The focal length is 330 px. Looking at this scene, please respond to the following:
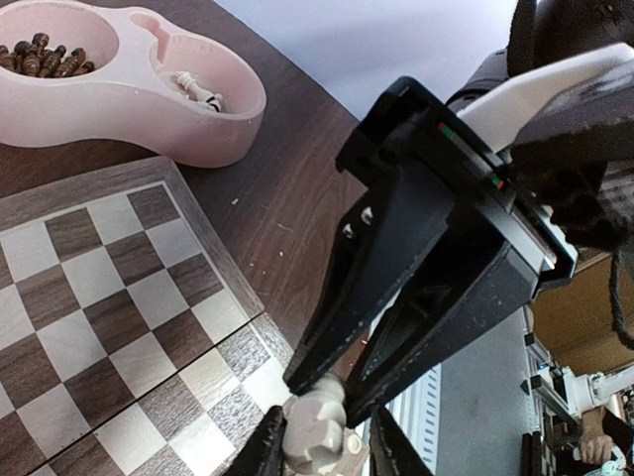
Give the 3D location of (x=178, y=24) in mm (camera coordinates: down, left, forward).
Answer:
(-314, 206, 366)

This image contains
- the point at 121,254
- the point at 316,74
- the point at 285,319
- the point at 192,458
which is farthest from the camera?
the point at 316,74

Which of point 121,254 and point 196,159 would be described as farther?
point 196,159

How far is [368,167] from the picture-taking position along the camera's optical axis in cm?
12.7

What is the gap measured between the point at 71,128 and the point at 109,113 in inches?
1.29

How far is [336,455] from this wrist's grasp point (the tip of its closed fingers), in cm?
1.9

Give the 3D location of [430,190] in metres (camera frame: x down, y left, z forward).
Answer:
(-0.016, -0.030, 0.091)

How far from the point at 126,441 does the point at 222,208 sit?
0.663ft

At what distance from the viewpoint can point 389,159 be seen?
0.337 feet

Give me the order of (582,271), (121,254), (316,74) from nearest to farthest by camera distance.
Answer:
(121,254), (316,74), (582,271)

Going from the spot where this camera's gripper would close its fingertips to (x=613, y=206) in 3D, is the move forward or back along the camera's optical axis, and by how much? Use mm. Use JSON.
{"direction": "back", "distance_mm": 43}

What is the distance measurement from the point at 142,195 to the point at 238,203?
103mm

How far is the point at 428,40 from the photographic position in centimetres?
48.1

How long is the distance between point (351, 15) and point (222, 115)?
0.383 meters

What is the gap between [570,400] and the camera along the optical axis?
0.685 m

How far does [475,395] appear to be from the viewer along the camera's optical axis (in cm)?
41.2

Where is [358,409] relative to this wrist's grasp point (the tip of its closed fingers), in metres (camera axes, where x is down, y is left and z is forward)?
(-0.002, -0.009, 0.003)

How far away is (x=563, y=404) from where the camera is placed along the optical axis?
0.643 metres

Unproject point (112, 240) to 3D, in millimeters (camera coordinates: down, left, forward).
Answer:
(-5, 132, 178)

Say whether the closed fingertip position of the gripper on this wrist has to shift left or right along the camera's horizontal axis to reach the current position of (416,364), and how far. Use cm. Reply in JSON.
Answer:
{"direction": "right", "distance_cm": 2.7}

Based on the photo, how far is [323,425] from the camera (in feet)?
0.259

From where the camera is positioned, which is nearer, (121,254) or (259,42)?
(121,254)

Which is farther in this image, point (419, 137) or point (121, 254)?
point (121, 254)

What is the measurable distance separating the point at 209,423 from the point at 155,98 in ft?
0.774

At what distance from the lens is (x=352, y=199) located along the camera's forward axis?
433mm

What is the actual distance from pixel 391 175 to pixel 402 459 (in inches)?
2.99

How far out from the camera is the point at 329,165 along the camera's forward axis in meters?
0.436
